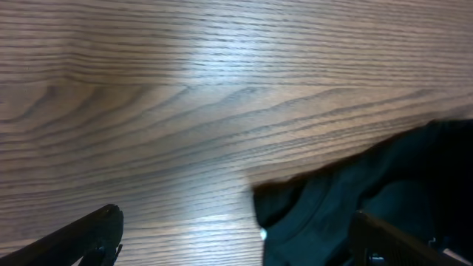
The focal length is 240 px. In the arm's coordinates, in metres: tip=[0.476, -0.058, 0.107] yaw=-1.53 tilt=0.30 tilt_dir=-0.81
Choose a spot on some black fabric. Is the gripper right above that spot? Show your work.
Black fabric: at (404, 182)
Where the gripper would land: (205, 139)
Gap right in the image ≈ 0.222 m
Gap up in the image ≈ -0.062 m
Image right, in the arm's axes = (cos(yaw), sin(yaw)) = (cos(-1.53), sin(-1.53)) = (0.041, -0.999)
Image up, in the arm's axes = (-sin(yaw), cos(yaw)) = (0.999, 0.041)
Move = gap right × image right + gap up × image up = 0.222 × (0.041, -0.999) + (-0.062) × (0.999, 0.041) = (-0.053, -0.224) m
Goal = tip + move = (0.476, -0.058) + (-0.053, -0.224) = (0.423, -0.282) m
Length of the move = √((-0.053)² + (-0.224)²) = 0.230 m
Lined up (within 0.02 m)? 0.230 ≥ 0.02, so no
